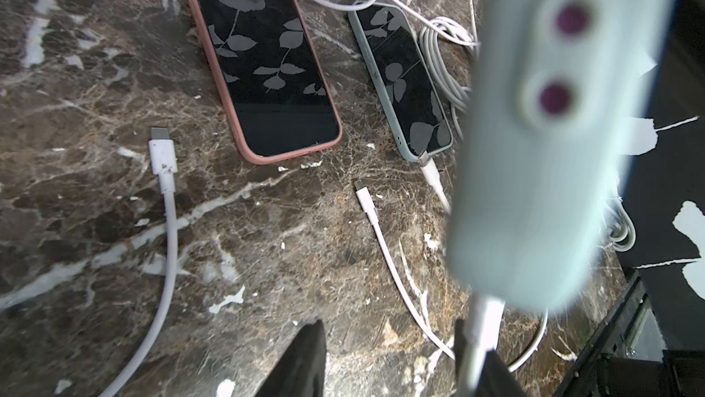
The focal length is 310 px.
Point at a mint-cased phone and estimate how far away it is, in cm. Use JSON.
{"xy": [380, 24], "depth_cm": 29.7}
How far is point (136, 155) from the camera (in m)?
0.155
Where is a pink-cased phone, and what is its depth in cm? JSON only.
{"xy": [260, 159], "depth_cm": 18.8}
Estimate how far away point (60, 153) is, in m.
0.138
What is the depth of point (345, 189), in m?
0.229
